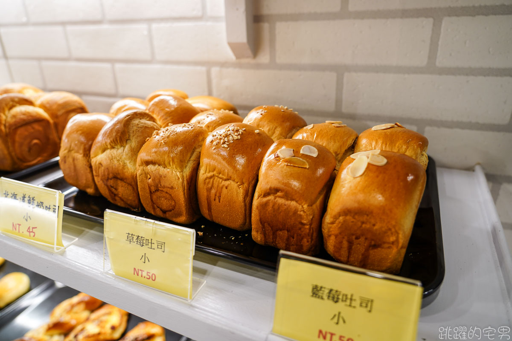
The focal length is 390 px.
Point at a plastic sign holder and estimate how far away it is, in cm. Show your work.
Position in the image: (150, 253)
Edges: (104, 228), (204, 283)
Span in pixels = sqrt((204 - 104)^2 + (283 - 228)^2) = 114 px
Physical span ≈ 11.8 cm
Distance = focal length * physical span / span in pixels = 390 * 11.8 / 114 = 40.4 cm
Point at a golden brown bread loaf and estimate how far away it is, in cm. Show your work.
Position in the image: (373, 209)
Edges: (353, 264), (394, 152)
Span in pixels = sqrt((394 - 353)^2 + (264 - 152)^2) = 119 px
Physical span ≈ 11.9 cm
Distance = focal length * physical span / span in pixels = 390 * 11.9 / 119 = 39.0 cm
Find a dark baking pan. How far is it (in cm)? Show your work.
Position in the image: (264, 256)
Edges: (65, 210), (440, 247)
Span in pixels = sqrt((440 - 65)^2 + (247 - 210)^2) = 377 px
Physical span ≈ 45.1 cm
Distance = focal length * physical span / span in pixels = 390 * 45.1 / 377 = 46.7 cm
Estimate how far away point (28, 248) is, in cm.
47.9
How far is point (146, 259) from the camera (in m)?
0.40
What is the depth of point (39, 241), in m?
0.47
